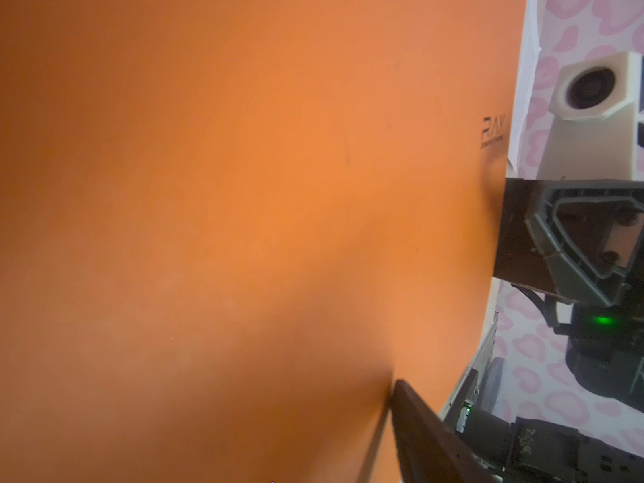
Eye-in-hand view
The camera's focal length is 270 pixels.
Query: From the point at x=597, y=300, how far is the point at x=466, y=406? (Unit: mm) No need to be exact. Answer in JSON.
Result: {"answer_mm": 369}
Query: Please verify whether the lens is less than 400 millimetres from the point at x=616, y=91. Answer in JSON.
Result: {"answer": true}
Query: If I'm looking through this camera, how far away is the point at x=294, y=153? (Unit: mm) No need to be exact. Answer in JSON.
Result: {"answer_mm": 48}
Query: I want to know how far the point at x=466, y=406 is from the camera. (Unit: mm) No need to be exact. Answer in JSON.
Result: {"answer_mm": 452}
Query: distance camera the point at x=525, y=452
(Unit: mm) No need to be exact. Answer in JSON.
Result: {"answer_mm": 372}
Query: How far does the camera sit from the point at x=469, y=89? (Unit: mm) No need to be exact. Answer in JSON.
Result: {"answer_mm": 102}
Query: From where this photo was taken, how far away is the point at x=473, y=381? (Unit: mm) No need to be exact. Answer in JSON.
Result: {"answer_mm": 521}
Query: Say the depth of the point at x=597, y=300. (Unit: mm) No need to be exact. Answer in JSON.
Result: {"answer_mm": 161}
